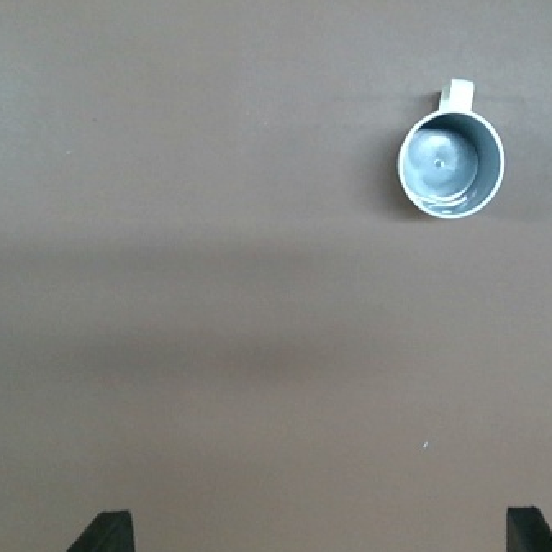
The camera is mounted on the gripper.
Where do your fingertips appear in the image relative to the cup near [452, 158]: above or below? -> below
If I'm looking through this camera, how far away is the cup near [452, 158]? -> 56.6 cm
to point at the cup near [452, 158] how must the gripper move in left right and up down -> right by 9.4 cm, then up by 12.8 cm
